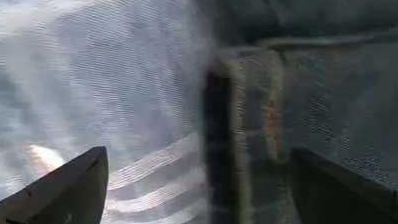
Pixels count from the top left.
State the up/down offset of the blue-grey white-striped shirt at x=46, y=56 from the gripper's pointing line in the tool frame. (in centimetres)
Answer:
Up by 3.0 centimetres
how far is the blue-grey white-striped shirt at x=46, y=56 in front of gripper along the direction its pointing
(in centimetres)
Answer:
About 2.7 centimetres
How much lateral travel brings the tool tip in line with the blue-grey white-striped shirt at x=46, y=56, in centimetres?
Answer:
Left by 5.7 centimetres
